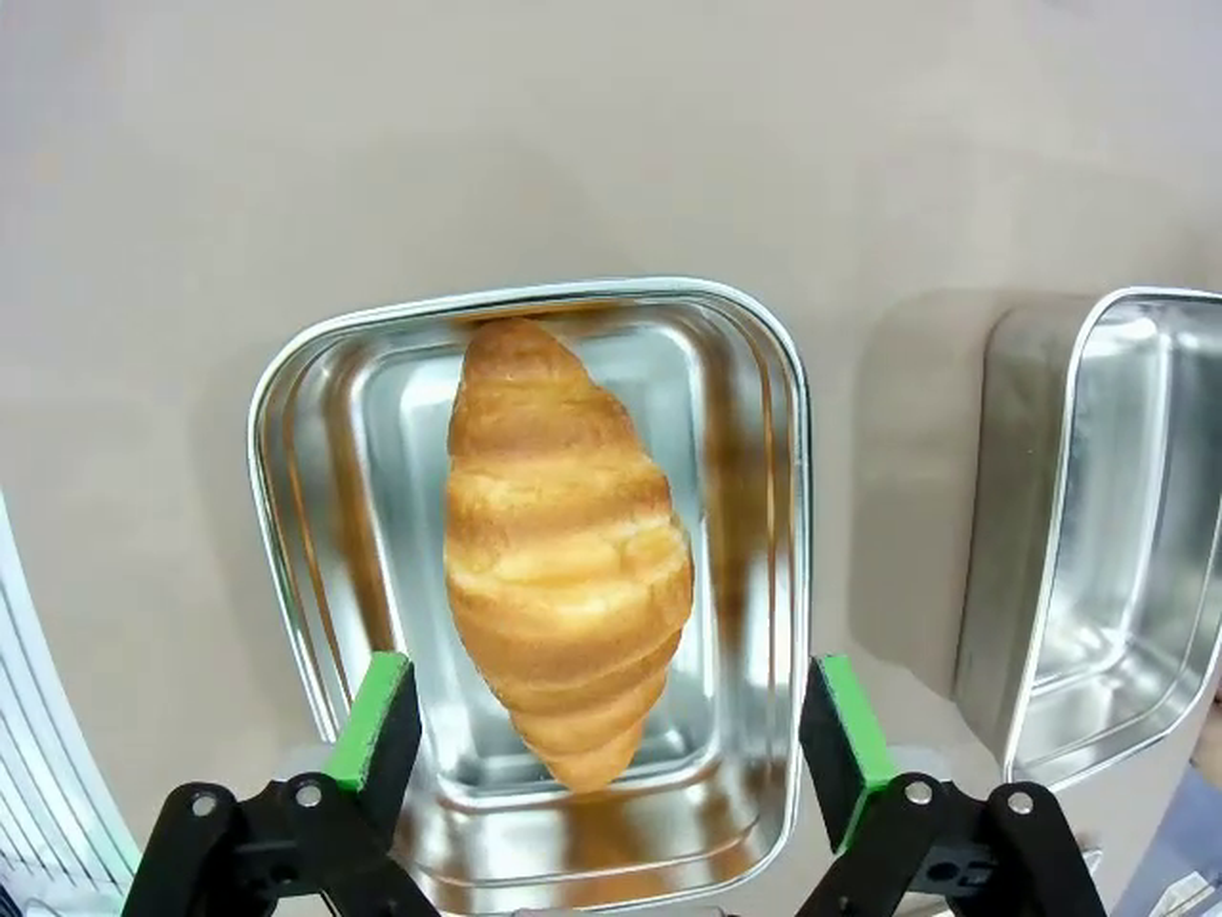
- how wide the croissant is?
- ~6 centimeters
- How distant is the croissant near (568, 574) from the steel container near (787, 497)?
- ~6 centimeters
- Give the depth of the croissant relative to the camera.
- ~17 centimeters
